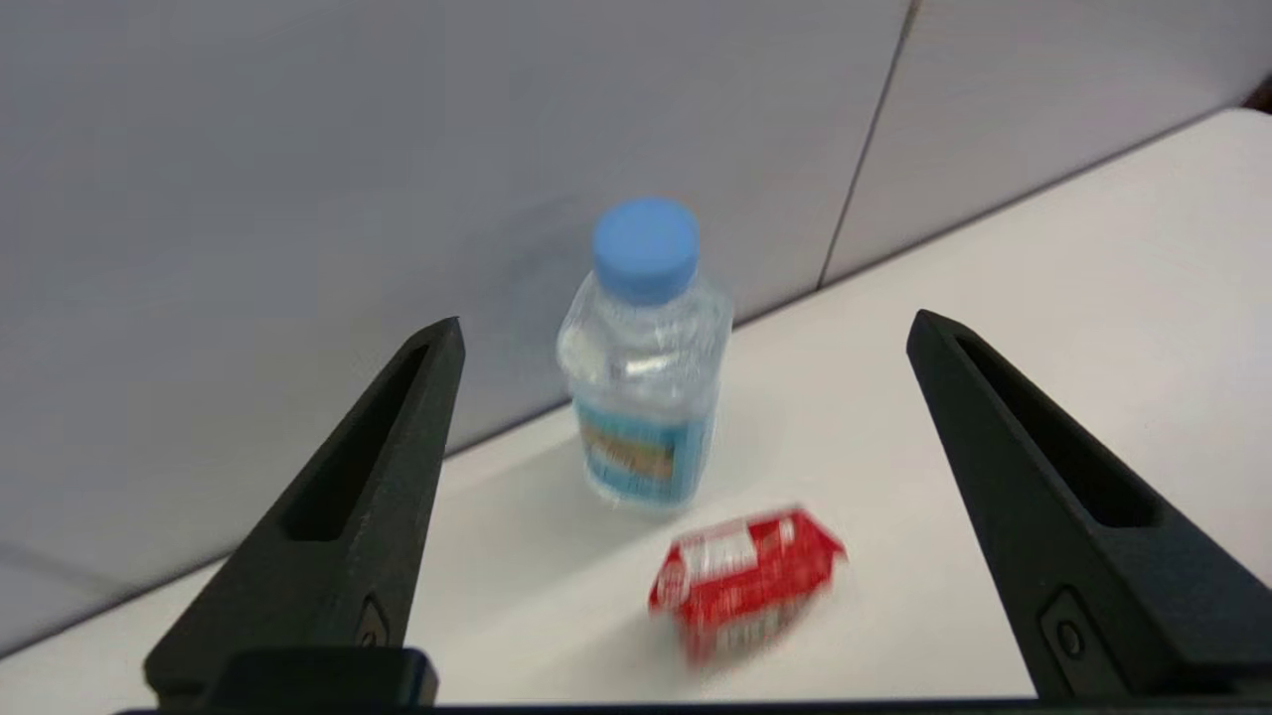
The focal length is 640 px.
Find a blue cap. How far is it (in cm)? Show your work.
Location: (647, 229)
Opposite edges: (593, 251), (698, 251)
Span in pixels = 698 - 593 = 105 px
Physical span ≈ 3.4 cm
Depth = focal length × physical span / span in pixels = 640 × 3.4 / 105 = 20.7 cm
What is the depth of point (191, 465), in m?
0.261
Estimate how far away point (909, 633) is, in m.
0.297
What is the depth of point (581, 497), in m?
0.337
